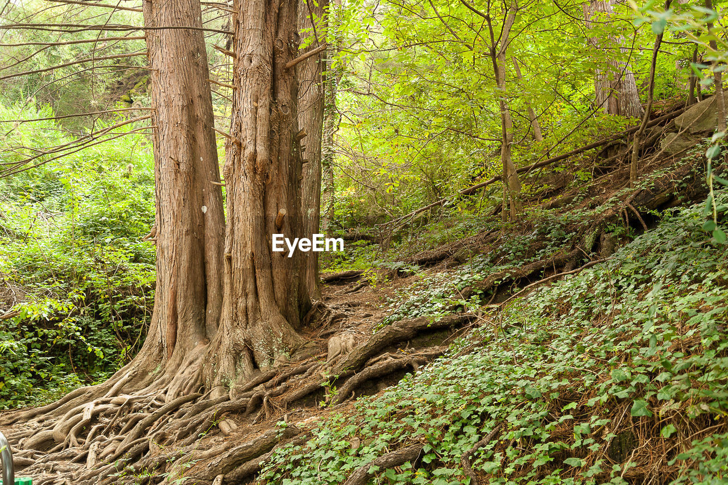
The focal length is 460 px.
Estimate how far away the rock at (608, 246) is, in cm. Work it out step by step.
Endpoints: (604, 232), (604, 258)
Actual size ~ 28.9 cm
Size in pixels = 258 - 232 = 26 px
Depth = focal length * actual size / size in pixels = 460 * 28.9 / 26 = 511.3 cm
